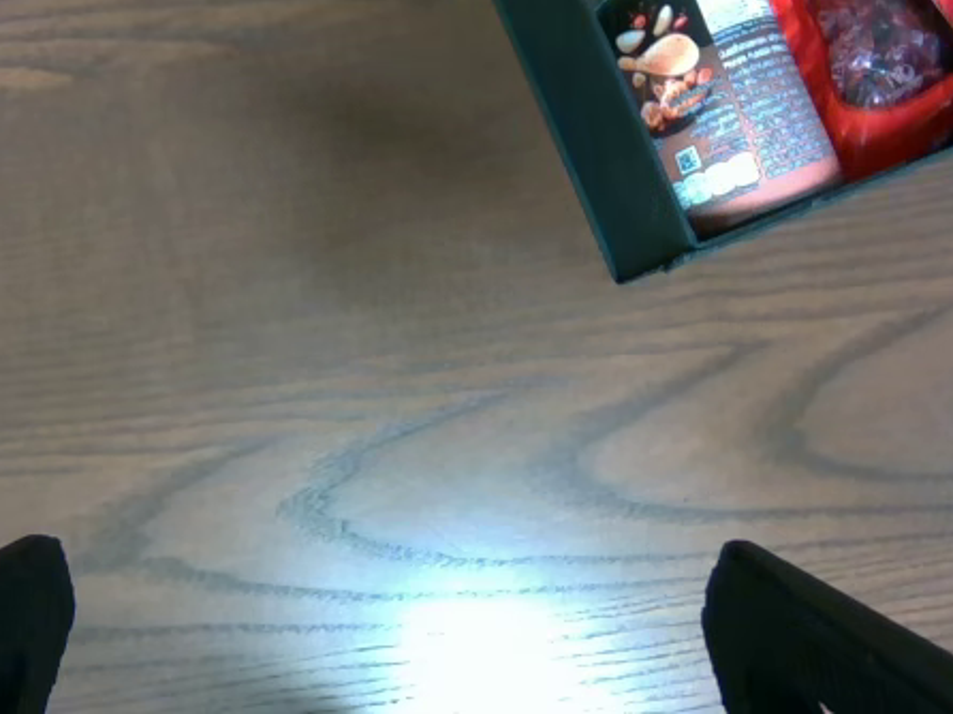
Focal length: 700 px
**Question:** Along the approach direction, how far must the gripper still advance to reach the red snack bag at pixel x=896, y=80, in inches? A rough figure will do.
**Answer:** approximately 8 in

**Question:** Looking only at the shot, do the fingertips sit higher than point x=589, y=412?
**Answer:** no

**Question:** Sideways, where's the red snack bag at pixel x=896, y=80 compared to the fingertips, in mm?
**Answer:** 190 mm to the right

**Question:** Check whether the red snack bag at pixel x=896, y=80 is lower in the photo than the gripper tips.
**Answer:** no

